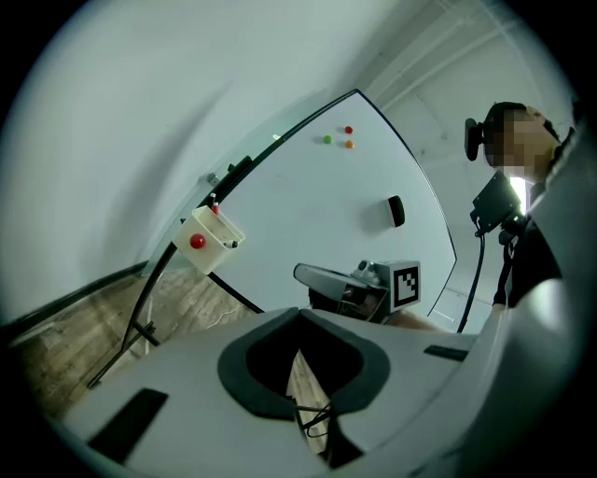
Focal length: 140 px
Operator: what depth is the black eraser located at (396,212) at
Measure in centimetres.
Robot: 43.6 cm
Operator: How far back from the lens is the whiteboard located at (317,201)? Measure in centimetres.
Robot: 40.9 cm
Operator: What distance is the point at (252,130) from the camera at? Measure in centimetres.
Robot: 87.4 cm
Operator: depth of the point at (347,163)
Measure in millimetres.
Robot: 420 mm
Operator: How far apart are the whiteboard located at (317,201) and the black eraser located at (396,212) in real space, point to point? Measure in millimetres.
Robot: 297 mm
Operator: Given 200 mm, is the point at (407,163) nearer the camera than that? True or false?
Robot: False
